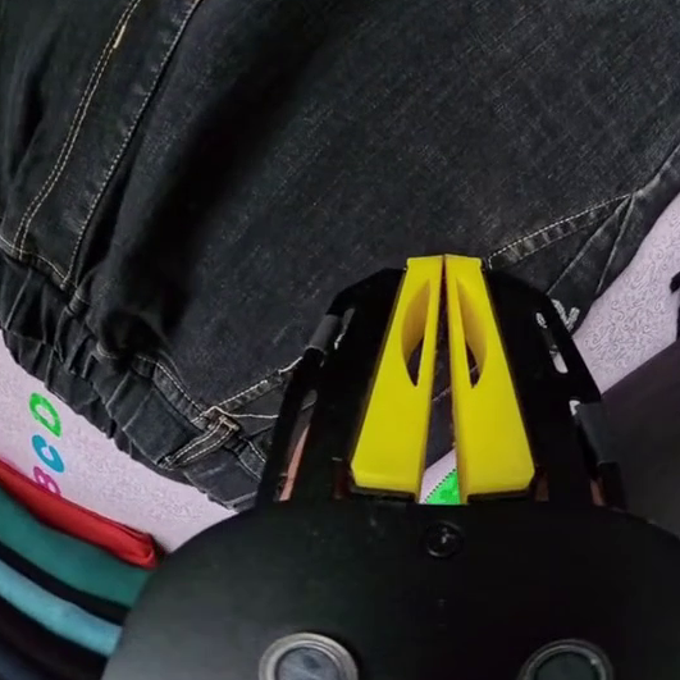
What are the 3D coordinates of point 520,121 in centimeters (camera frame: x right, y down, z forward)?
(8.7, -10.8, 14.0)

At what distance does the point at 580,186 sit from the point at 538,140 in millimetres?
36

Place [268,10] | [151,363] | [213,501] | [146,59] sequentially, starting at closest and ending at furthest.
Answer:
[268,10] < [146,59] < [151,363] < [213,501]

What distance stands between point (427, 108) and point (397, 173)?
3.6 centimetres

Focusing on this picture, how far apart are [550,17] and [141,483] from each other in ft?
1.47

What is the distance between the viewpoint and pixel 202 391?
218 millimetres

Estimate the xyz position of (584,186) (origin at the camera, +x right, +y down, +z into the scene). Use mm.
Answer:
(129, -79, 149)

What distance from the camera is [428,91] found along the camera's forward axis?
140 mm

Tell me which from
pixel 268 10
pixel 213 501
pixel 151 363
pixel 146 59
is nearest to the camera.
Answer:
pixel 268 10

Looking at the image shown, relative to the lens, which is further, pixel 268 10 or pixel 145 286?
pixel 145 286

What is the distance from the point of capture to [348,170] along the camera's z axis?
6.39 inches

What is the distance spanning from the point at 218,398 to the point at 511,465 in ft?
0.62

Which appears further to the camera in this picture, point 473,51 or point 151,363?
point 151,363

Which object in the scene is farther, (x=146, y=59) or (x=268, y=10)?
(x=146, y=59)

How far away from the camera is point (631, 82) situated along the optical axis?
11.7 centimetres

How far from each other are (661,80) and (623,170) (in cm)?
6.8

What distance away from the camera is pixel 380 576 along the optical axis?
50 mm

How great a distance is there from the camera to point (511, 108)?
13.8 cm

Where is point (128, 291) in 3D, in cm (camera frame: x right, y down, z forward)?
(-11.6, -2.1, 18.1)

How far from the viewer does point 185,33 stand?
0.445 ft

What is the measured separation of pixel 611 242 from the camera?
0.525 feet

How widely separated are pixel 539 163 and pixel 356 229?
4.05 inches

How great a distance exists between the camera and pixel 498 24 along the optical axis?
0.387 ft
